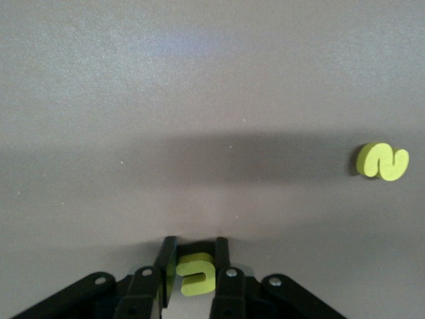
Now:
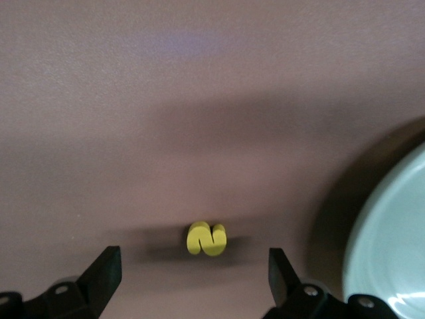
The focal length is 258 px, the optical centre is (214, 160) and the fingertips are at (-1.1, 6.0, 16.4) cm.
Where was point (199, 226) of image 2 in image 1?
[382, 144]
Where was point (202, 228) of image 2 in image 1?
[384, 146]
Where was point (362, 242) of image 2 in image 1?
out of view
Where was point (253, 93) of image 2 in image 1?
out of view
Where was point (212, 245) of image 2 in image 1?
[392, 167]
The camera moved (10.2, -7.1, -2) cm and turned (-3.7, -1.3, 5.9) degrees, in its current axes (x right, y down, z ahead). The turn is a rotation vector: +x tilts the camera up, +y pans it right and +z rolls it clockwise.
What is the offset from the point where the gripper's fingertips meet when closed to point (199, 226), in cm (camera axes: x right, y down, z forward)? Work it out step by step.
Same point in image 1: (382, 144)
Lens distortion: small
Without the rotation = (382, 144) rotated by (3.7, 1.3, -5.9) degrees = (388, 109)
Parallax in x = 388 - 199 = 189 px
Pixels from centre = 388 - 214 = 174 px
Depth = (focal length · move right - pixels from centre · move ahead) / parallax = (258 · 10.2 - 174 · (-2)) / 189 = (2631.6 - (-348)) / 189 = 2979.6 / 189 = 15.8 cm
Right of the camera = (x - centre x) · depth / focal length = (199 - 214) · 15.8 / 258 = -0.9 cm
Down from the camera = (y - centre y) · depth / focal length = (226 - 160) · 15.8 / 258 = 4.0 cm
From the fingertips = (right, down, depth) - fingertips = (-0.9, 4.0, 15.8) - (-1.1, 6.0, 16.4) = (0.2, -2.0, -0.6) cm
If I closed now, would that point be between the fingertips? no
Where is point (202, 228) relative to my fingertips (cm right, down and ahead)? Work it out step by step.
Same point in image 1: (384, 146)
Lens distortion: small
Without the rotation = (384, 146) rotated by (3.7, 1.3, -5.9) degrees = (391, 111)
Parallax in x = 391 - 202 = 189 px
Pixels from centre = 391 - 214 = 177 px
Depth = (focal length · move right - pixels from centre · move ahead) / parallax = (258 · 10.2 - 177 · (-2)) / 189 = (2631.6 - (-354)) / 189 = 2985.6 / 189 = 15.8 cm
Right of the camera = (x - centre x) · depth / focal length = (202 - 214) · 15.8 / 258 = -0.7 cm
Down from the camera = (y - centre y) · depth / focal length = (228 - 160) · 15.8 / 258 = 4.2 cm
From the fingertips = (right, down, depth) - fingertips = (-0.7, 4.2, 15.8) - (-1.1, 6.0, 16.4) = (0.4, -1.8, -0.6) cm
If I closed now, would that point be between the fingertips? no
